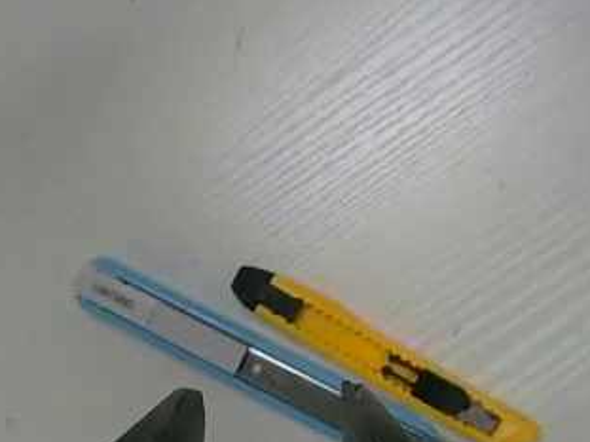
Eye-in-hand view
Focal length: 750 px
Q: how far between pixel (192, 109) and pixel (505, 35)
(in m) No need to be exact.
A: 0.10 metres
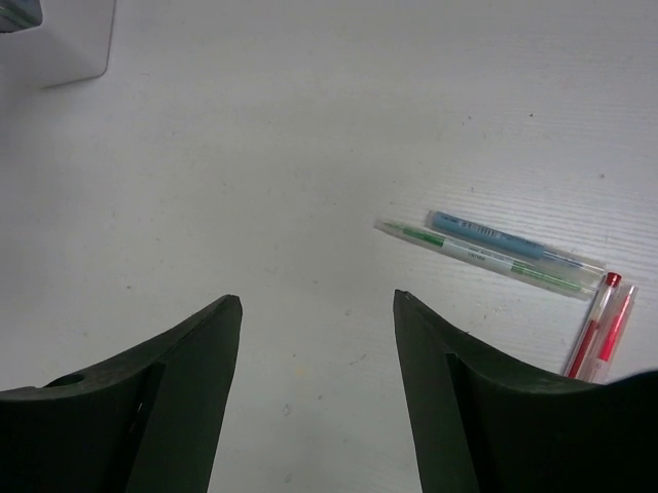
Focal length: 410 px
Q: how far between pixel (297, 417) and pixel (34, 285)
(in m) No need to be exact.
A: 0.28 metres
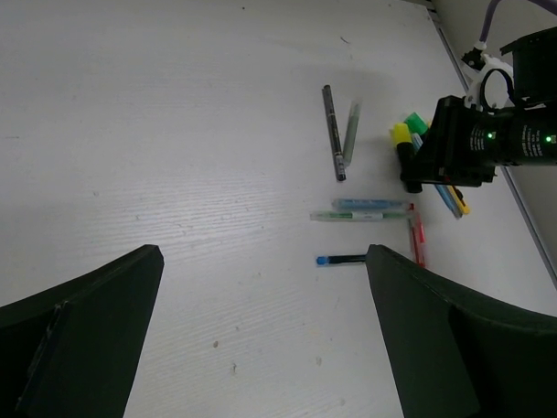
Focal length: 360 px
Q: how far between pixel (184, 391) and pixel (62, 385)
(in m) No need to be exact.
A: 0.24 metres
